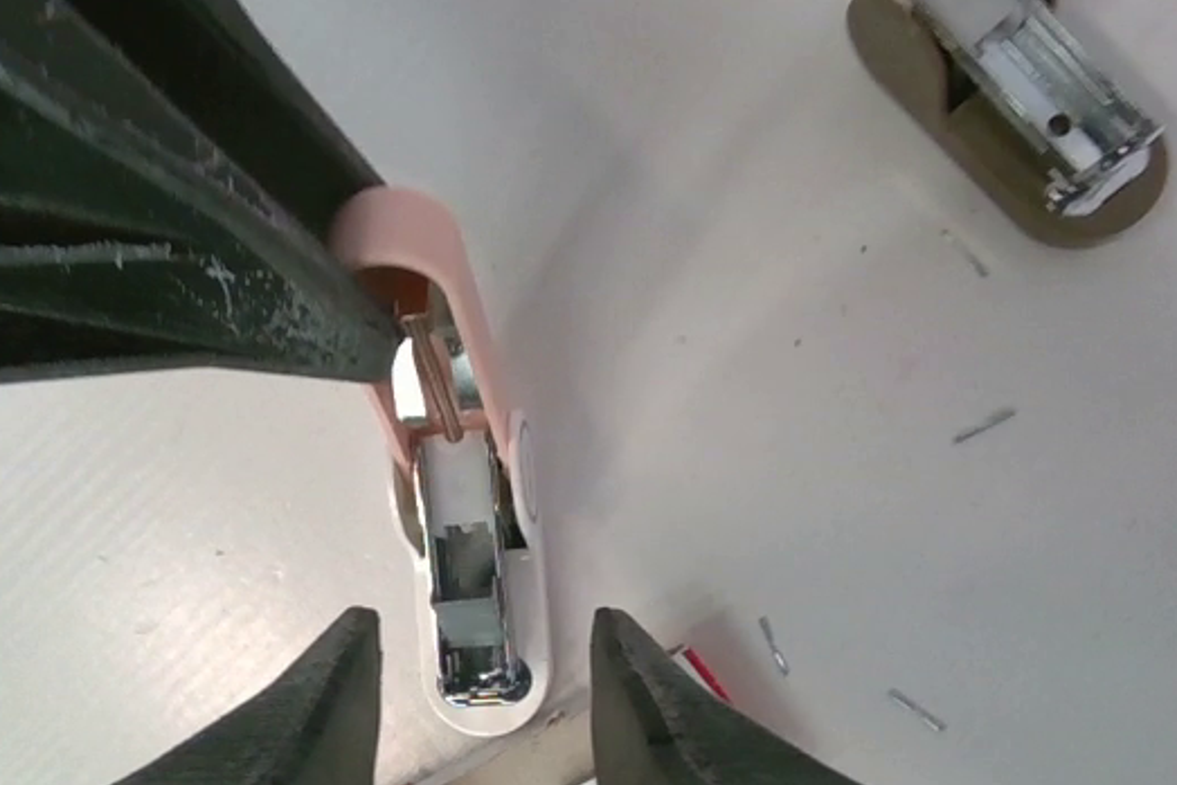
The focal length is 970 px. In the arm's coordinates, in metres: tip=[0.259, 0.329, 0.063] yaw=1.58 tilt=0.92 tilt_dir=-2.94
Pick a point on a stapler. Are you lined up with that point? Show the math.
Stapler: at (469, 538)
Where the gripper would land, going straight down: (552, 600)
Error right in the picture ≈ -0.014 m
Error up in the picture ≈ 0.013 m
Picture right, in the arm's axes = (cos(yaw), sin(yaw)) = (cos(1.58), sin(1.58)) = (-0.009, 1.000)
Picture up, in the arm's axes = (-sin(yaw), cos(yaw)) = (-1.000, -0.009)
Move = error right × picture right + error up × picture up = -0.014 × (-0.009, 1.000) + 0.013 × (-1.000, -0.009) = (-0.013, -0.014) m
Target = tip + move = (0.259, 0.329) + (-0.013, -0.014) = (0.246, 0.315) m
Length of the move = √((-0.013)² + (-0.014)²) = 0.019 m
Lined up (within 0.02 m)? 0.019 < 0.02, so yes
